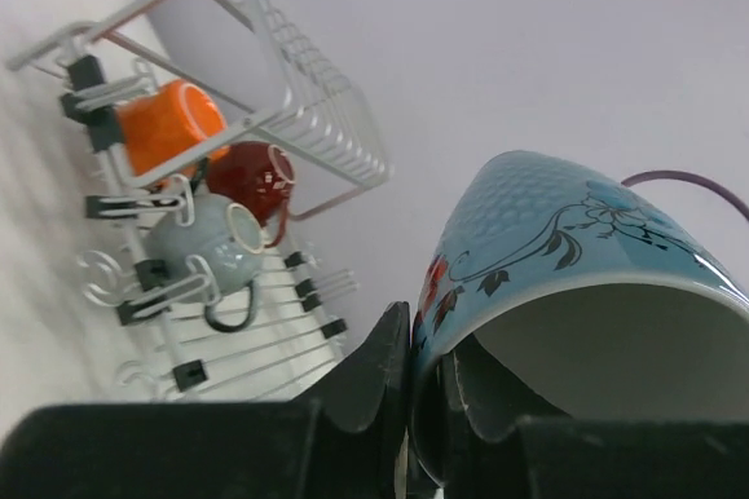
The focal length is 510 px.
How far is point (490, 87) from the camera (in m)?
0.775
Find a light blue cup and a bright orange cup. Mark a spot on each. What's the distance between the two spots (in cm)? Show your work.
Light blue cup: at (573, 281), depth: about 9.3 cm
Bright orange cup: at (164, 123), depth: about 46.4 cm
Difference in the image plane: about 29.2 cm
Depth difference = 46.4 - 9.3 = 37.1 cm
Straight-line distance = sqrt(difference in the image plane^2 + depth difference^2) = sqrt(29.2^2 + 37.1^2) = 47.2 cm
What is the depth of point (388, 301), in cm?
88.5
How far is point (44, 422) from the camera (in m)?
0.034
